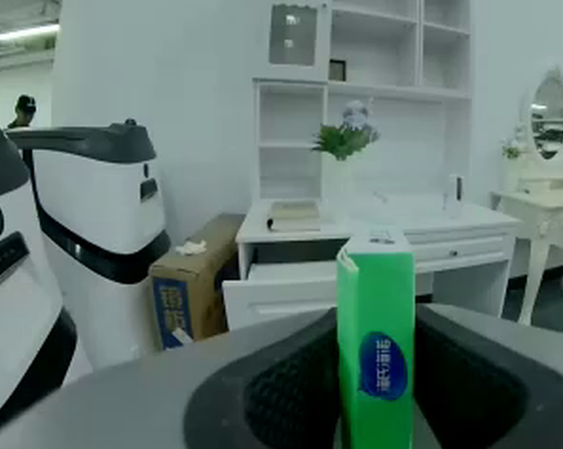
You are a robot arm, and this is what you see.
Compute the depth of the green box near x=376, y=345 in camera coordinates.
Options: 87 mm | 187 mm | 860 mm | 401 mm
87 mm
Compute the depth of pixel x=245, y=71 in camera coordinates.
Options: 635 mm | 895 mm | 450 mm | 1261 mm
1261 mm
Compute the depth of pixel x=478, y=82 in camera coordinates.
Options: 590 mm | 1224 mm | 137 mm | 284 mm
1224 mm
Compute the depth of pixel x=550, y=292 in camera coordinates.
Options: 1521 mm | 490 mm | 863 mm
1521 mm
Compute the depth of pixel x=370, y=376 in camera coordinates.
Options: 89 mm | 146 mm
89 mm
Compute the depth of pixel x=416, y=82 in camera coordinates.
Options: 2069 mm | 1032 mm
1032 mm
